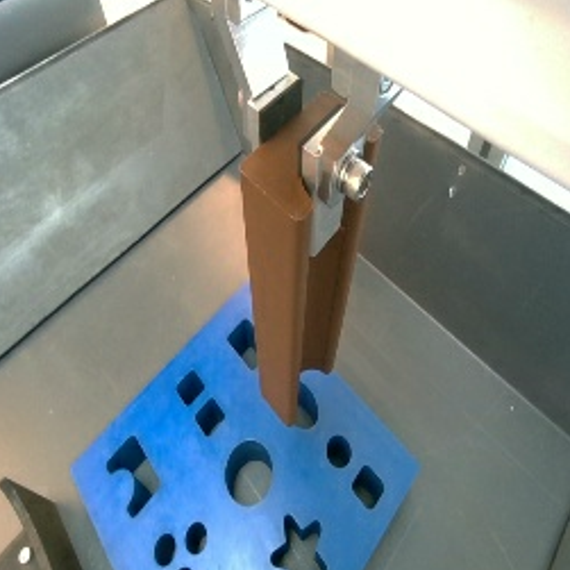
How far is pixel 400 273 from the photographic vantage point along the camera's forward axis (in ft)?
1.47

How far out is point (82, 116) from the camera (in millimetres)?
472

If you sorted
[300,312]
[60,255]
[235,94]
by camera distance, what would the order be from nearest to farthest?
[300,312]
[60,255]
[235,94]

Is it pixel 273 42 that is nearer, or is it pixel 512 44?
pixel 512 44

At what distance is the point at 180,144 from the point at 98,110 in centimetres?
11.4

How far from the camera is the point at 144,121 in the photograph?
510mm

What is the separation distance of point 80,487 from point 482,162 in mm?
431

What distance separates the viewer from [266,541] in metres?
0.29

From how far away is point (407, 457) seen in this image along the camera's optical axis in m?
0.32

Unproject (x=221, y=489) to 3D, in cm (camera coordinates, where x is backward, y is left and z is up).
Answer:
(-30.8, 5.6, -13.5)

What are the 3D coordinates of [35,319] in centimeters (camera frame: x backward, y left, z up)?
(-43.9, 31.7, -3.2)

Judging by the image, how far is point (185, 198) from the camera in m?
0.54

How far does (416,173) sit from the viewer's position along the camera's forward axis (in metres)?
0.38

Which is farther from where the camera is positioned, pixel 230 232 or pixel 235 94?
pixel 235 94

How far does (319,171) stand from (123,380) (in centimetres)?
37.4

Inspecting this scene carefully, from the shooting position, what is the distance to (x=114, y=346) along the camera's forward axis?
431 mm

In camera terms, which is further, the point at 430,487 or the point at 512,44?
the point at 430,487

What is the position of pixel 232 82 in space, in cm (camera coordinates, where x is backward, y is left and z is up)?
(-54.2, 8.0, 23.3)

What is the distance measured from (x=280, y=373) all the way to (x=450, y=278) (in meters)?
0.28

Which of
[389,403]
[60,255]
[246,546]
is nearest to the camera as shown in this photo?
[246,546]

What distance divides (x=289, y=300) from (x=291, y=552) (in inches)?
9.66

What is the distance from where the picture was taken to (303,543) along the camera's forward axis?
32.2 centimetres

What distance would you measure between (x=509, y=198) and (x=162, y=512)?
37.4cm
